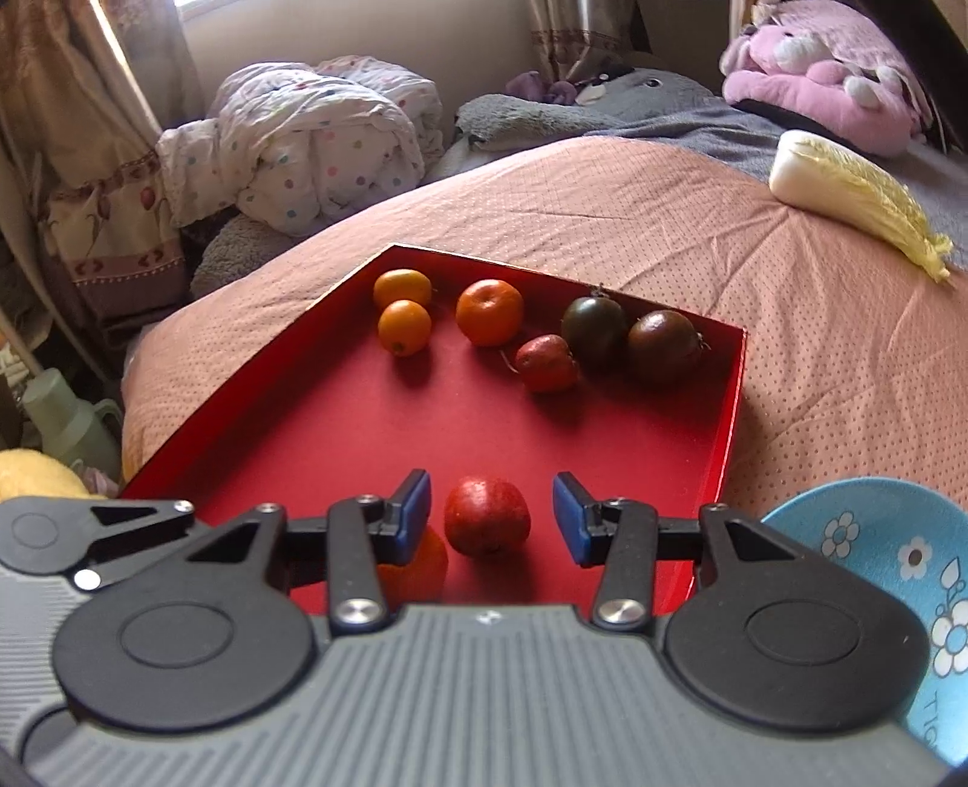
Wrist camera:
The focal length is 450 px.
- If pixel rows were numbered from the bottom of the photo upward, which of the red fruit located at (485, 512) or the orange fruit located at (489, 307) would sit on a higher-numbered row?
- The orange fruit
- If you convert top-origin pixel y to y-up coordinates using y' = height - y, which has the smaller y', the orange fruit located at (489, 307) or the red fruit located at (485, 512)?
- The red fruit
